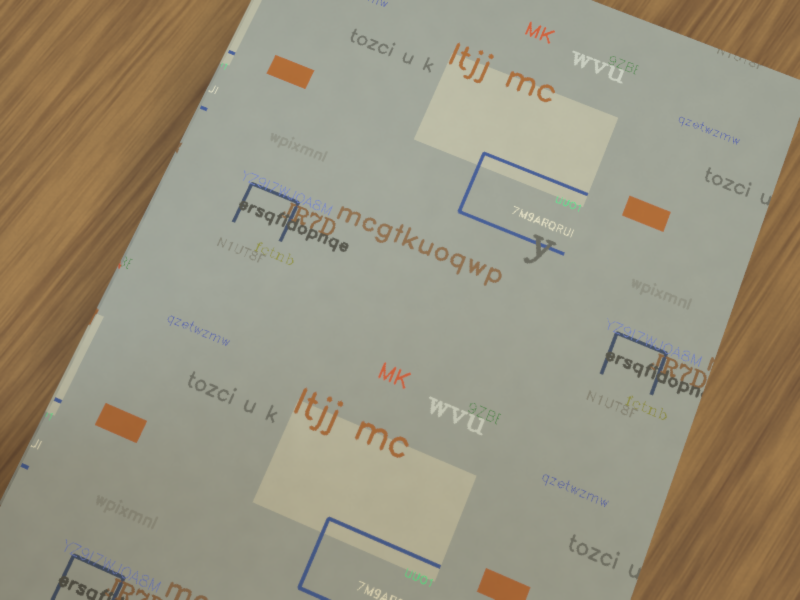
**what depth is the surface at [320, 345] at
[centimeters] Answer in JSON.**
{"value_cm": 20.5}

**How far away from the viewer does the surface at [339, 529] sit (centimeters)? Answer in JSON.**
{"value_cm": 19.6}

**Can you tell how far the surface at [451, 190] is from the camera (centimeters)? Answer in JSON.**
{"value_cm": 21.3}

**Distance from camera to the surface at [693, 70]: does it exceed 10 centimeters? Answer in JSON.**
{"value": true}

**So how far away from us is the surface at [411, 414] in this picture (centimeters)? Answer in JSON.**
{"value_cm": 20.2}

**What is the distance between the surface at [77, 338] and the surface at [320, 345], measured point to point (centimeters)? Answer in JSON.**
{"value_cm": 6.7}

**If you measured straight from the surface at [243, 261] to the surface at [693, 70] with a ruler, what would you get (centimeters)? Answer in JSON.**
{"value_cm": 11.9}

